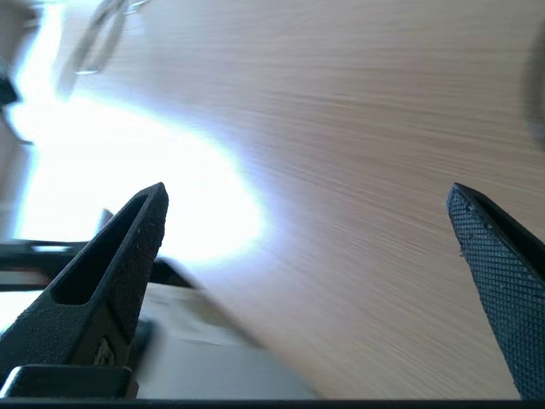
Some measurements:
the spot at (x=338, y=51) observed depth: 32 centimetres
the spot at (x=377, y=125) depth estimate: 28 centimetres
depth reading for the spot at (x=401, y=184): 26 centimetres
3D dist the spot at (x=191, y=161) to the spot at (x=329, y=280): 25 centimetres
more distant of the spot at (x=191, y=161) / the spot at (x=329, y=280): The spot at (x=191, y=161)
